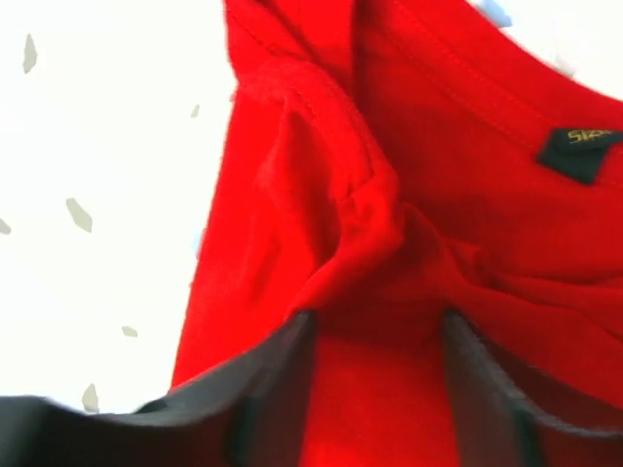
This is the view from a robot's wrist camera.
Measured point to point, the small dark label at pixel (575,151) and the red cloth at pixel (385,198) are 0.05 m apart.
